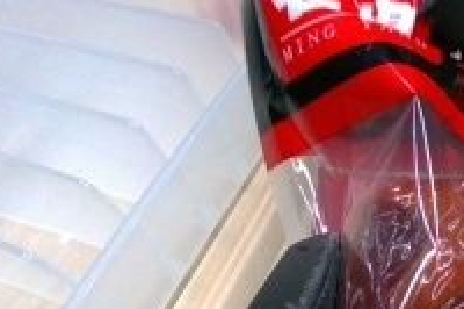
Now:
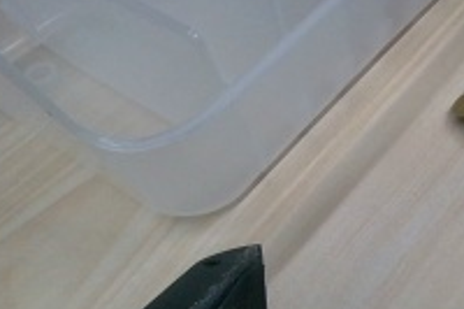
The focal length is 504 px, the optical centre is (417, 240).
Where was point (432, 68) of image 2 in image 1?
[244, 277]
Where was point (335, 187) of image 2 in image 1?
out of view
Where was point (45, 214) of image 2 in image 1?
out of view
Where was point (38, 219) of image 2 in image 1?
out of view
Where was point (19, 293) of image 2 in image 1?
out of view
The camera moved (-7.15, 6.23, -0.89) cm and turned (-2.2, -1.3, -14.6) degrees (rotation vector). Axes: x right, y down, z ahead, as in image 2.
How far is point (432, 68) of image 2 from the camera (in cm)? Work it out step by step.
Same point in image 1: (244, 277)
Lens distortion: small
Without the rotation = (244, 277) rotated by (2.2, 1.3, 14.6) degrees = (255, 215)
Shift in x = 255 - 432 = -177 px
Pixels from centre = 255 - 417 = -162 px
Depth = (focal length * move right - pixels from centre * move ahead) / shift = (504 * (-7.15) - (-162) * (-0.89)) / (-177) = (-3603.6 - 144.18) / (-177) = -3747.78 / (-177) = 21.2 cm
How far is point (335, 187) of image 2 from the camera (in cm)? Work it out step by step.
Same point in image 1: out of view, so can't triangulate
Depth by eye ~ 18.2 cm
